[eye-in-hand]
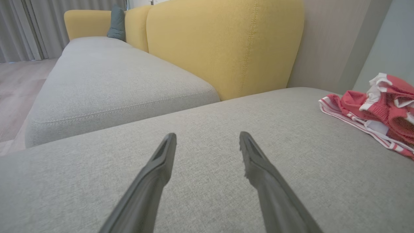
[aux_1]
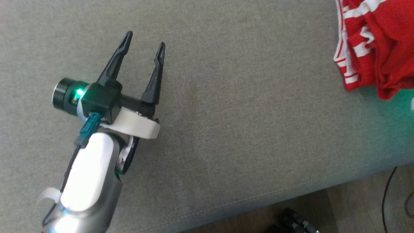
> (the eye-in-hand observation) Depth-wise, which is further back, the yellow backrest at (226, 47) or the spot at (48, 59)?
That's the spot at (48, 59).
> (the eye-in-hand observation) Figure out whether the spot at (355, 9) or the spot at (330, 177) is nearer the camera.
The spot at (330, 177) sits closer.
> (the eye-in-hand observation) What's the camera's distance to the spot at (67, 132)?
The depth is 35.5 centimetres.
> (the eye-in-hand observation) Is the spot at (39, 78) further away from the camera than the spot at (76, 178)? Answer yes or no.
yes
